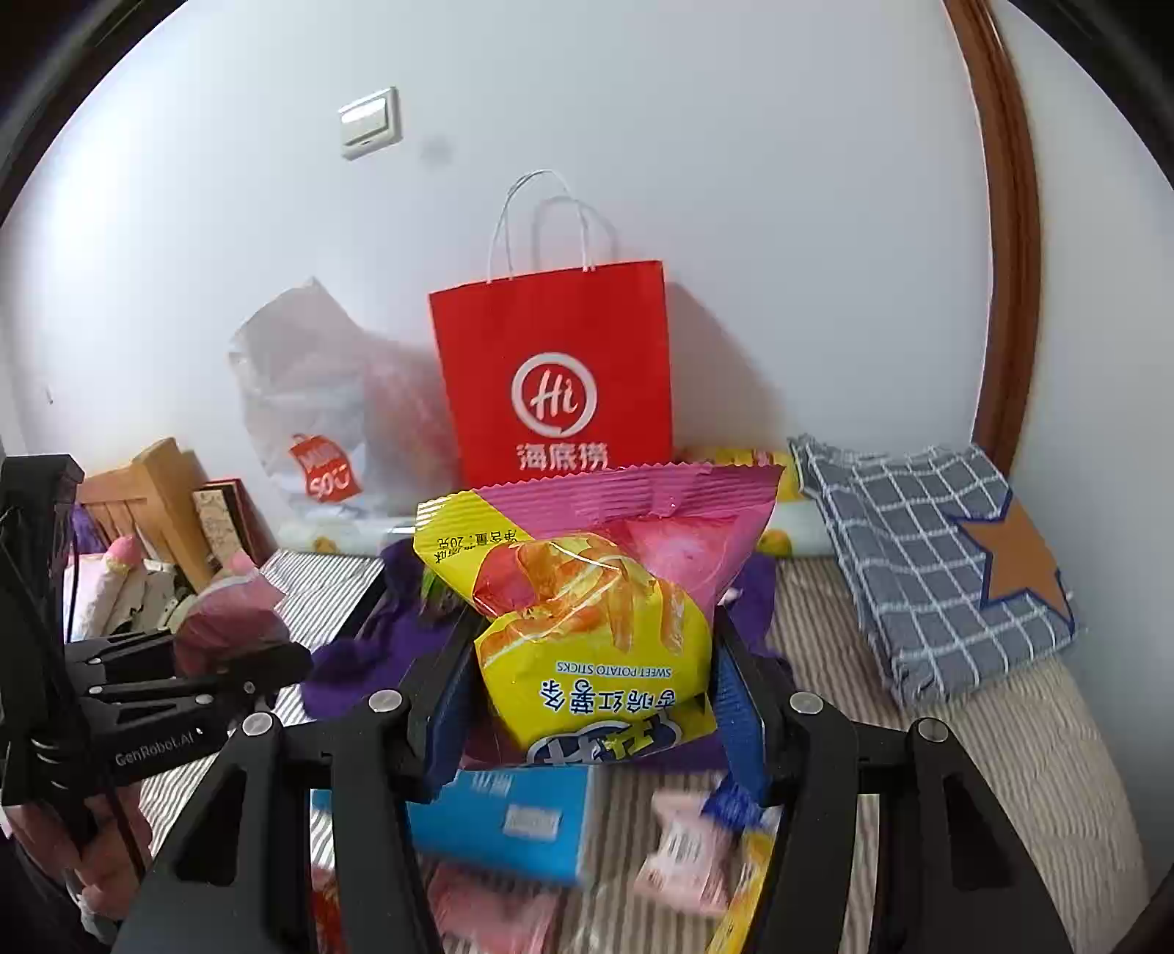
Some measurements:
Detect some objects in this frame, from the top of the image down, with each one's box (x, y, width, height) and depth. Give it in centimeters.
1. red paper bag: [430, 177, 242, 310], 41.3 cm
2. white plastic bag: [229, 279, 228, 239], 42.0 cm
3. gray checkered cloth: [792, 435, 288, 272], 31.5 cm
4. pink snack packet: [468, 464, 313, 155], 10.8 cm
5. purple cloth: [302, 540, 474, 231], 30.4 cm
6. blue box: [407, 765, 193, 121], 17.2 cm
7. dark blue snack packet: [701, 773, 62, 61], 20.1 cm
8. pink snack packet: [633, 790, 99, 127], 17.2 cm

